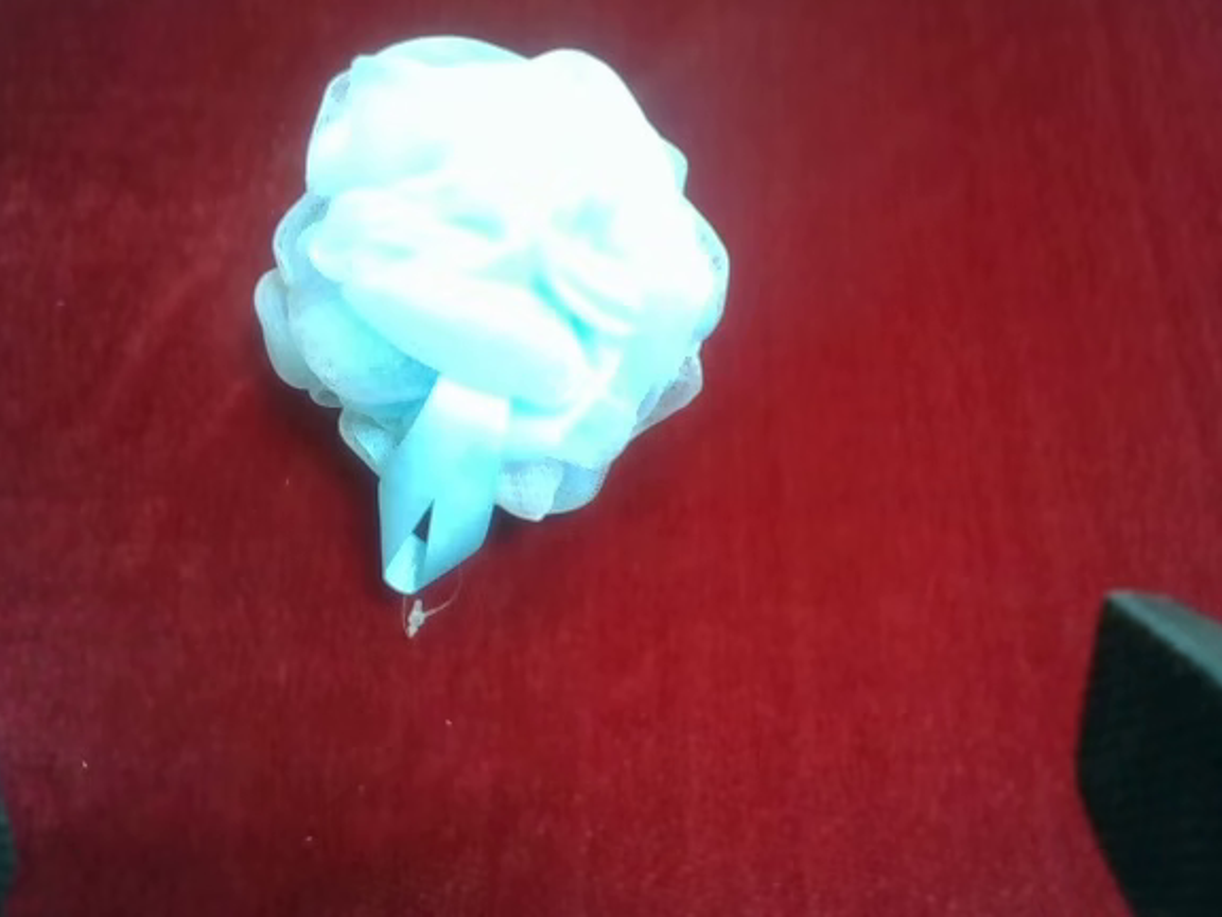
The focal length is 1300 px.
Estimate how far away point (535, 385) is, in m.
0.342
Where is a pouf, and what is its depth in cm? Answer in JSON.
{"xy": [497, 270], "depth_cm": 33.7}
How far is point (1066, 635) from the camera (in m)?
0.384
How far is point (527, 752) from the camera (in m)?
0.372
